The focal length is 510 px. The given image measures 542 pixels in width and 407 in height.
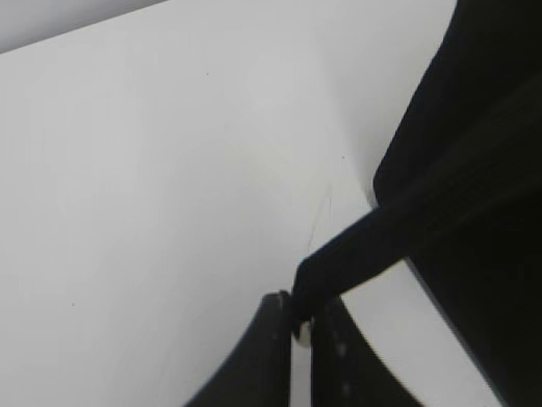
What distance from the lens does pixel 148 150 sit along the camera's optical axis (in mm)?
342

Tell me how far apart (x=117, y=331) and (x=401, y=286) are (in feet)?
0.515

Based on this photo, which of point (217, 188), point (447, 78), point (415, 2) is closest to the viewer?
point (447, 78)

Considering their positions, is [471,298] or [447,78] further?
[471,298]

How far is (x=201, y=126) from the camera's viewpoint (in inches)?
13.58

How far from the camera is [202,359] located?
0.273 m

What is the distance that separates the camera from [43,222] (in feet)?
1.073

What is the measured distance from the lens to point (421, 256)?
260mm

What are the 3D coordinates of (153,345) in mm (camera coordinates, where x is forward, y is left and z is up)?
(280, 63, -76)

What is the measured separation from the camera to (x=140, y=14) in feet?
1.327

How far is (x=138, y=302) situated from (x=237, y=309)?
0.057m

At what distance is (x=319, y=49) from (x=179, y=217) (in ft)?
0.508

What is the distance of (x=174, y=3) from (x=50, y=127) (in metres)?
0.136

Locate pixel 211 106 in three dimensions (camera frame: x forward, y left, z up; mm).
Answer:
(351, 40, 66)

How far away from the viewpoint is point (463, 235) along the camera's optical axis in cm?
21.5

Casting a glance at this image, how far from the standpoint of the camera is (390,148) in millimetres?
266

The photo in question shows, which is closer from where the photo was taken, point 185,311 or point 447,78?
point 447,78

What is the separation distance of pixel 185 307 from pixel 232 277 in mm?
30

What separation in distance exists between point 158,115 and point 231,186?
0.081 meters

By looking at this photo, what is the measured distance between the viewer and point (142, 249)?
1.011ft

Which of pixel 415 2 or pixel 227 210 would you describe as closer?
pixel 227 210

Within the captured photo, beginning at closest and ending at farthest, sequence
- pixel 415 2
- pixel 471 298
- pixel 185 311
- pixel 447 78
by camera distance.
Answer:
pixel 447 78 < pixel 471 298 < pixel 185 311 < pixel 415 2

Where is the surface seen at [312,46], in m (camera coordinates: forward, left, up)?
(0.363, -0.030, 0.112)
